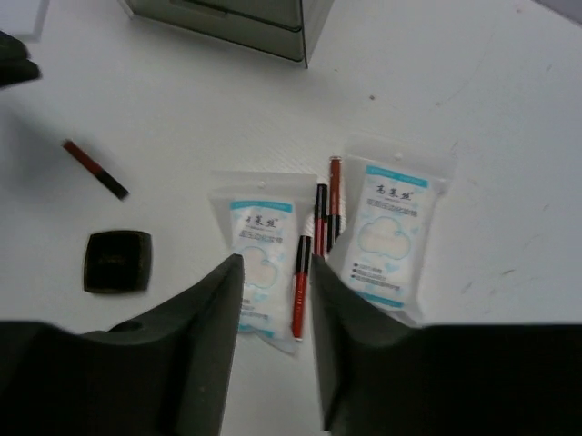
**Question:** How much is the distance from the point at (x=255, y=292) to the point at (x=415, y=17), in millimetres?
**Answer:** About 375 mm.

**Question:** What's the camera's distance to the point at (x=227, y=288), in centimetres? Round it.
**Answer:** About 11 cm.

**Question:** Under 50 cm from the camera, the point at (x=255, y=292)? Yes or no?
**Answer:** Yes.

